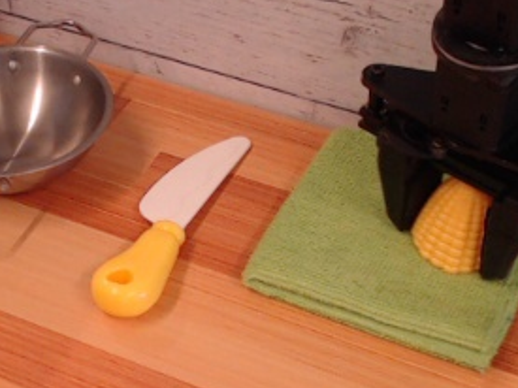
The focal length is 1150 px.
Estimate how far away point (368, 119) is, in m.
0.47
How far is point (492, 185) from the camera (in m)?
0.44
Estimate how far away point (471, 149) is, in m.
0.42
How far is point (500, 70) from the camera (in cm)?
38.1
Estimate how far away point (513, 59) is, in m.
0.38
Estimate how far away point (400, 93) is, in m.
0.44
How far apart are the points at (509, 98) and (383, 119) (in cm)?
7.0
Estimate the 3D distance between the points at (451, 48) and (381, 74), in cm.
6.2
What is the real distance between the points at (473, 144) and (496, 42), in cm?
4.9
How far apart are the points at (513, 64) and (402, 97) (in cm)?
6.5
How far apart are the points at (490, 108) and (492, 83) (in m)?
0.01
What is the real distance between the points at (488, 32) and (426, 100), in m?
0.06
